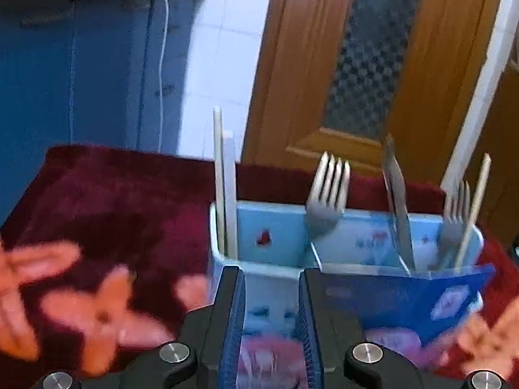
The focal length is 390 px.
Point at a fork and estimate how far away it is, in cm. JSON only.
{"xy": [330, 188], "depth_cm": 24.9}
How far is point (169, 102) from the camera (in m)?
1.454
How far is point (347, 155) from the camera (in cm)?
157.4
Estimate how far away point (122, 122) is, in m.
1.115
